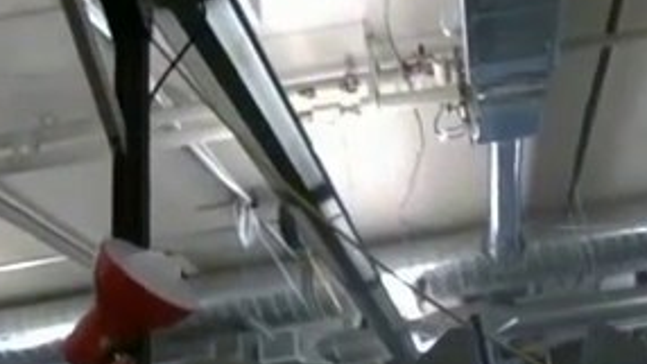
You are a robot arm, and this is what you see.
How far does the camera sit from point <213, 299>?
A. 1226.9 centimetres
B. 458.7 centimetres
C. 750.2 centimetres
B
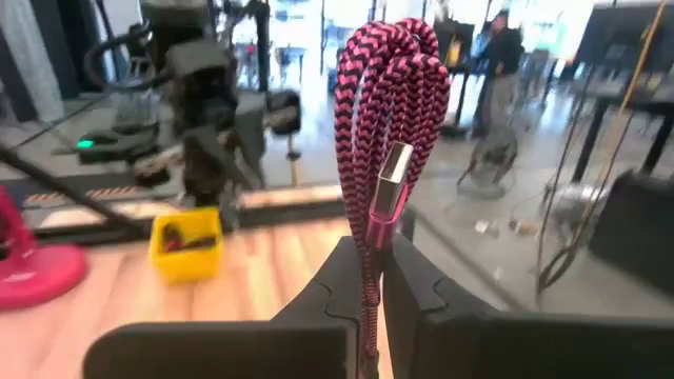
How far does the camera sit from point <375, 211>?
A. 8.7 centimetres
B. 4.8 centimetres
A
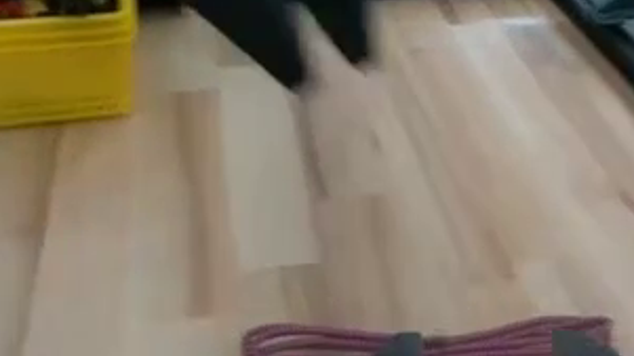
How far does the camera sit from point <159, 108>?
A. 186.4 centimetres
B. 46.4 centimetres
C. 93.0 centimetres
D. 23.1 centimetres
B
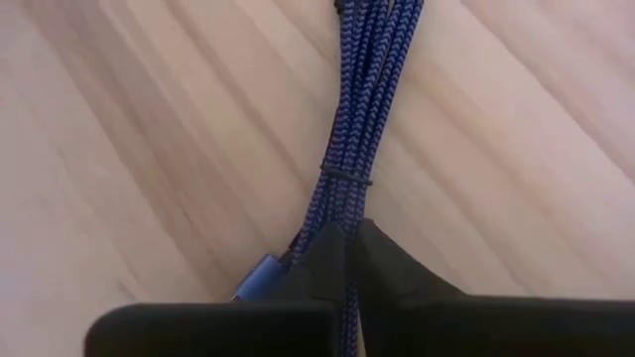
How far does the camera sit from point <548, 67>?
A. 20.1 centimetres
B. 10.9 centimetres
B
